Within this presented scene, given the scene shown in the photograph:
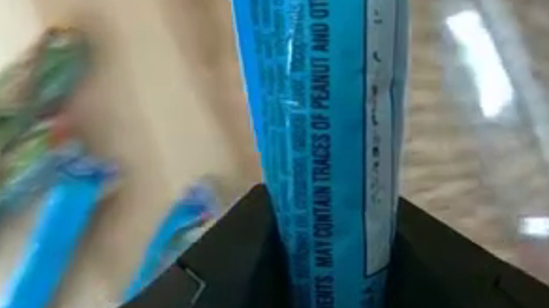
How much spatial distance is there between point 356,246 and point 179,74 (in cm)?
28.7

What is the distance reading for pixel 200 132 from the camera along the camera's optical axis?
0.352m

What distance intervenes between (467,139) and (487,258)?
0.849ft

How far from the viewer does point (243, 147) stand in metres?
0.348

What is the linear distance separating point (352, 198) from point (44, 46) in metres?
0.314

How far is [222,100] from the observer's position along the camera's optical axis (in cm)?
34.9

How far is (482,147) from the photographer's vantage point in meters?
0.323

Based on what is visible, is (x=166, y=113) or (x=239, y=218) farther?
(x=166, y=113)

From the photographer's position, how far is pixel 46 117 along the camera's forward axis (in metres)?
0.352

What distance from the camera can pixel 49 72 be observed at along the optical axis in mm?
345

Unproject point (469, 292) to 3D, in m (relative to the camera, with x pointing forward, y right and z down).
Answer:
(0.068, 0.021, 0.015)

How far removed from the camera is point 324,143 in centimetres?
7.4

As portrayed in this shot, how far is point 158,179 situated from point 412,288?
0.963 ft

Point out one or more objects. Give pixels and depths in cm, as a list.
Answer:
- blue granola bar (318,4): 6.9 cm

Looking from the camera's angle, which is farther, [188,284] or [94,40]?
[94,40]

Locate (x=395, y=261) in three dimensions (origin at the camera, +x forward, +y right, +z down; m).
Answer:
(0.082, 0.016, 0.014)

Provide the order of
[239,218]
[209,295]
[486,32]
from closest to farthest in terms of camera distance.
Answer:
1. [209,295]
2. [239,218]
3. [486,32]

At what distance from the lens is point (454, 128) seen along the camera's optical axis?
12.80 inches
